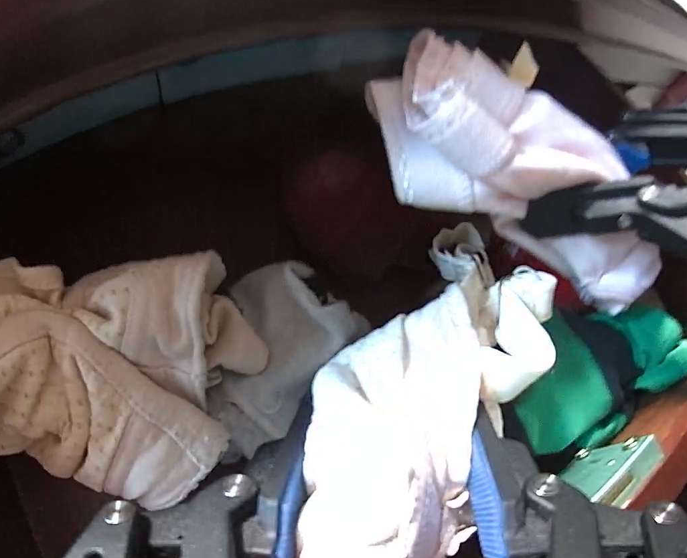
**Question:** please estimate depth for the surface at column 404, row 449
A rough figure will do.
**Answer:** About 3 inches

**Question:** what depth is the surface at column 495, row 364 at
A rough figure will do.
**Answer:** About 4 inches

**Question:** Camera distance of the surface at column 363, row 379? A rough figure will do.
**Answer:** About 4 inches

